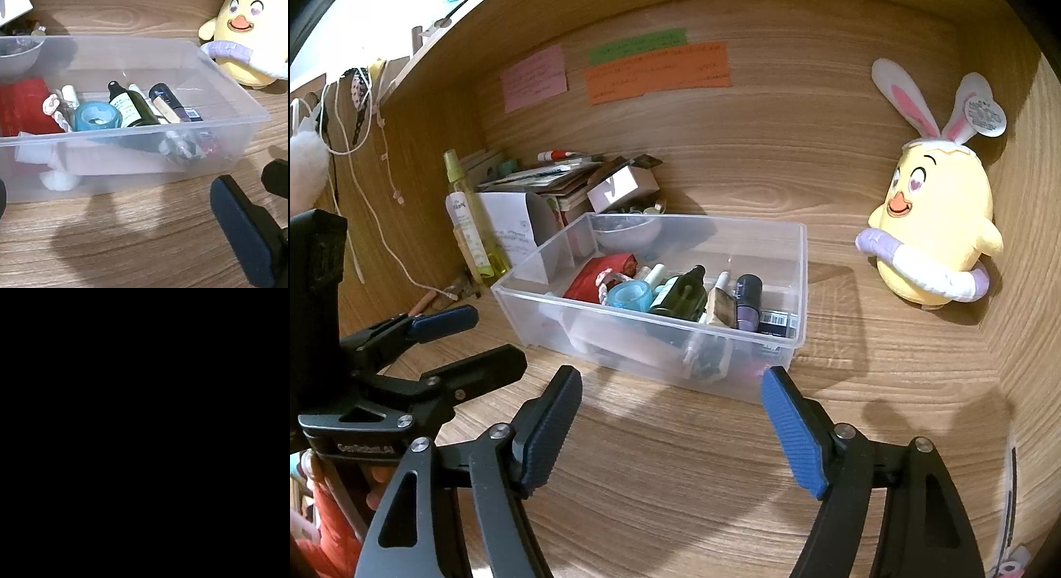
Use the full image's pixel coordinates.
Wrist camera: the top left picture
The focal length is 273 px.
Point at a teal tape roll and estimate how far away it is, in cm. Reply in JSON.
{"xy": [97, 117], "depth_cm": 24.5}
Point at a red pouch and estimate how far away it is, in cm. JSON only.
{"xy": [24, 110], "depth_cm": 24.3}
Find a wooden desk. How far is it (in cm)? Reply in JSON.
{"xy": [108, 282], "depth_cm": 15.8}
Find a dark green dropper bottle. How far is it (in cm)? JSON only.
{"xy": [132, 105], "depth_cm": 25.1}
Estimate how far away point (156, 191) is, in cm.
23.1
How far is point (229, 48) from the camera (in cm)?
36.0
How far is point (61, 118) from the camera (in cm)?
23.1
